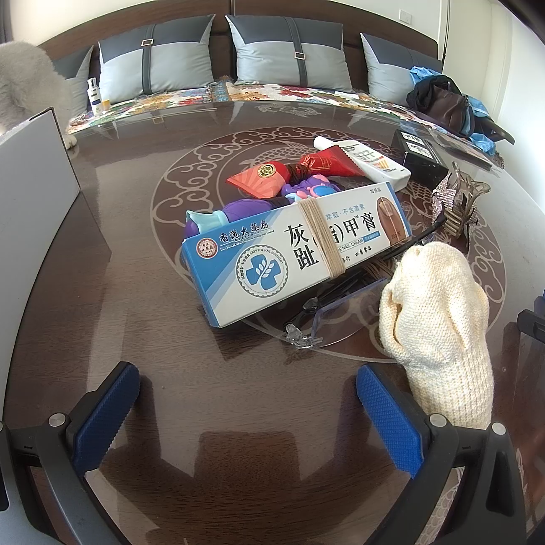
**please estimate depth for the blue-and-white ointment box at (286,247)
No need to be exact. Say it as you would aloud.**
One hundred seventeen millimetres.

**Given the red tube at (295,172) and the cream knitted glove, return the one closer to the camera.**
The cream knitted glove.

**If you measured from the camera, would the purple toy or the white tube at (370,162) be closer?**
The purple toy.

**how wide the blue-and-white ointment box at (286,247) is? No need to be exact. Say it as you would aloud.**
Forty-one millimetres.

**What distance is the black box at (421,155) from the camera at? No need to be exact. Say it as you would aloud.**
Two hundred seven millimetres.

